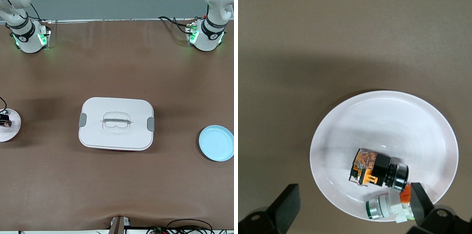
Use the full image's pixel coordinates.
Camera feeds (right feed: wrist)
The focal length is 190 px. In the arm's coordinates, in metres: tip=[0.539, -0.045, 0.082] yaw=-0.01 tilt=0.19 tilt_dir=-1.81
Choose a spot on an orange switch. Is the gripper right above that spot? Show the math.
Orange switch: at (378, 169)
Where the gripper would land: (361, 144)
Error right in the image ≈ 0.022 m
Error up in the image ≈ -0.017 m
Image right, in the arm's axes = (cos(yaw), sin(yaw)) = (cos(-0.01), sin(-0.01)) = (1.000, -0.010)
Image up, in the arm's axes = (-sin(yaw), cos(yaw)) = (0.010, 1.000)
Move = error right × image right + error up × image up = 0.022 × (1.000, -0.010) + (-0.017) × (0.010, 1.000) = (0.022, -0.017) m
New position = tip + move = (0.539, -0.045) + (0.022, -0.017) = (0.561, -0.062) m
Length of the move = √(0.022² + (-0.017)²) = 0.028 m
Lined up (within 0.02 m)? 0.028 ≥ 0.02, so no
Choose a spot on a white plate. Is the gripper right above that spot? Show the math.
White plate: at (425, 131)
Where the gripper would land: (361, 144)
Error right in the image ≈ 0.081 m
Error up in the image ≈ 0.019 m
Image right, in the arm's axes = (cos(yaw), sin(yaw)) = (cos(-0.01), sin(-0.01)) = (1.000, -0.010)
Image up, in the arm's axes = (-sin(yaw), cos(yaw)) = (0.010, 1.000)
Move = error right × image right + error up × image up = 0.081 × (1.000, -0.010) + 0.019 × (0.010, 1.000) = (0.081, 0.018) m
New position = tip + move = (0.539, -0.045) + (0.081, 0.018) = (0.620, -0.027) m
Length of the move = √(0.081² + 0.018²) = 0.083 m
Lined up (within 0.02 m)? 0.083 ≥ 0.02, so no
